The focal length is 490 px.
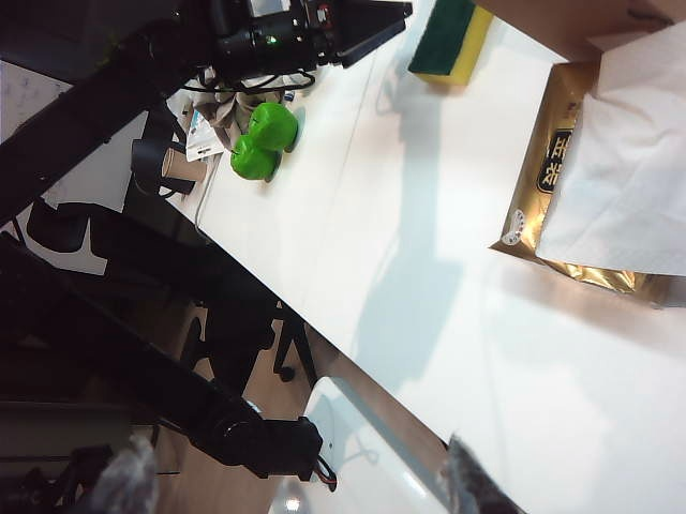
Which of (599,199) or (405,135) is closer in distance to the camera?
(599,199)

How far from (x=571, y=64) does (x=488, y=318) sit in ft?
0.653

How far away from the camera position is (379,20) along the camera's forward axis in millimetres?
455

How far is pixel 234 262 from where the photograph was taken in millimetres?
1876

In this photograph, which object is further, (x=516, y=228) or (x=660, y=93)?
(x=516, y=228)

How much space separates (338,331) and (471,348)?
219 mm

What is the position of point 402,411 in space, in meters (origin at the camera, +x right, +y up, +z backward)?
(0.056, -0.165, -0.516)

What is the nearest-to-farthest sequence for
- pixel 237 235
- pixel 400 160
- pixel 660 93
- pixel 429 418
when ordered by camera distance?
pixel 660 93 < pixel 429 418 < pixel 400 160 < pixel 237 235

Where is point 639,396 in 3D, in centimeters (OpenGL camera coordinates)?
(17.5, -8.5, -29.6)

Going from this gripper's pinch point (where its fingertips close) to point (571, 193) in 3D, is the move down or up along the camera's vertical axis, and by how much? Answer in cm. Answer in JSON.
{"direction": "up", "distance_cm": 7.4}

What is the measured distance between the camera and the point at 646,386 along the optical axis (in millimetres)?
294

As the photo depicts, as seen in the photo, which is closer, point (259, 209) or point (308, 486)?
point (308, 486)

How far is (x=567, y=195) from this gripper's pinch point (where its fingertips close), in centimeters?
25.3

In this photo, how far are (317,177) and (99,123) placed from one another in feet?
1.144

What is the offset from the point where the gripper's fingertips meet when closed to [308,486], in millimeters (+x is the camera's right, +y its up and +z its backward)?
(-40, -237, -485)

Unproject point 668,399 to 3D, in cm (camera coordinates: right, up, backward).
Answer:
(18.4, -8.3, -28.2)

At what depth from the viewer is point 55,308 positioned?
419mm

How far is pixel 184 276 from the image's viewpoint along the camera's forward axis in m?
1.733

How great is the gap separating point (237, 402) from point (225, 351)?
136.6 centimetres

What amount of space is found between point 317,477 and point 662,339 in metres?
0.410

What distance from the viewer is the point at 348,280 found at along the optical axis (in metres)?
0.603

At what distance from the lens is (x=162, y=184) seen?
4.715ft

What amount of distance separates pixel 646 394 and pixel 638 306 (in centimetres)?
5.3

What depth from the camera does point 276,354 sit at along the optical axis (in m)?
2.427

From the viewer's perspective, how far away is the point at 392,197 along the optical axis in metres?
0.556

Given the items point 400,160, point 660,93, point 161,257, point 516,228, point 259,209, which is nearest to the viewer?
point 660,93

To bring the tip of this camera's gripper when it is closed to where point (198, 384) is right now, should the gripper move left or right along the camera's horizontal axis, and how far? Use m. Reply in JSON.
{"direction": "left", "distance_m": 0.143}
